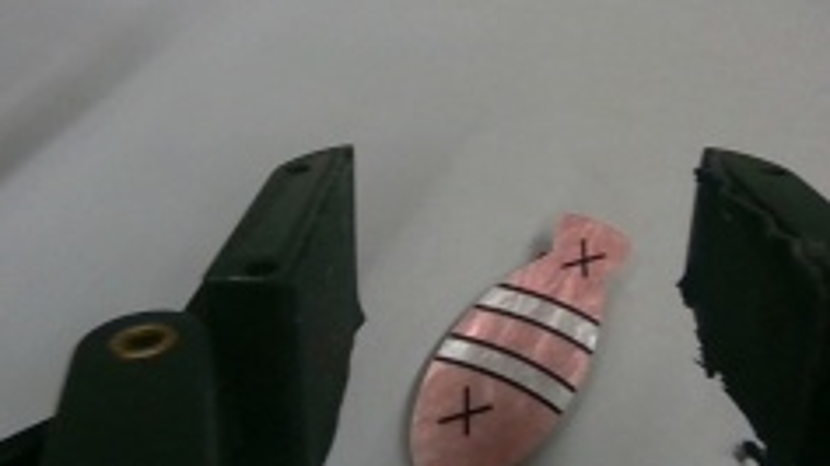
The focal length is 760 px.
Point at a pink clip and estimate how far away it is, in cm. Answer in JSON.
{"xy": [516, 348], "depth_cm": 13.6}
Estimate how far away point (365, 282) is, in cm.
14.2
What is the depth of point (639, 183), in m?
0.163
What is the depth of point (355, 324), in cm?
12.8
